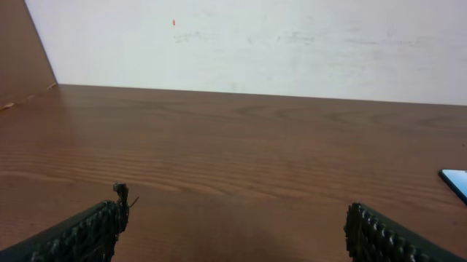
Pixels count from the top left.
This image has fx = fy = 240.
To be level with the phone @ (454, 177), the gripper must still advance 21.2 cm.
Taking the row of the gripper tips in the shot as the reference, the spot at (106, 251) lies below it.
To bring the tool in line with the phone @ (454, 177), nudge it right.
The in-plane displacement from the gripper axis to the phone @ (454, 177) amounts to 32.5 cm to the right and 14.2 cm down.
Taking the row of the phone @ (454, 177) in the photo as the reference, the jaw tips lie below it.
